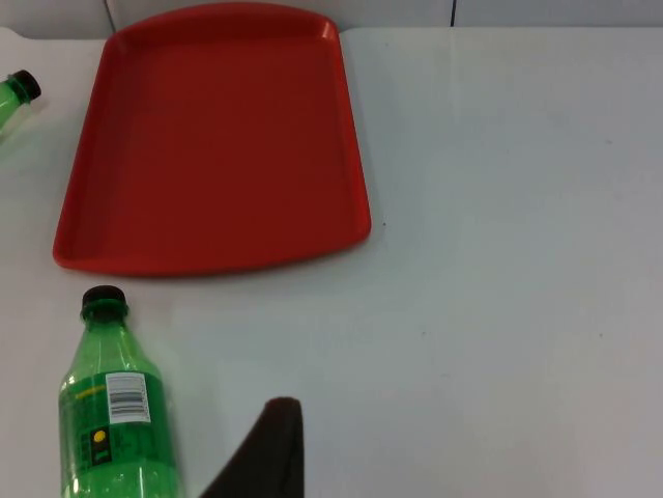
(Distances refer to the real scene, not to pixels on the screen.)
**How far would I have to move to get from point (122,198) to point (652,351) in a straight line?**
44.1 cm

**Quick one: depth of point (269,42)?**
71.9 cm

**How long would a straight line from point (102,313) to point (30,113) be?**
32.1 cm

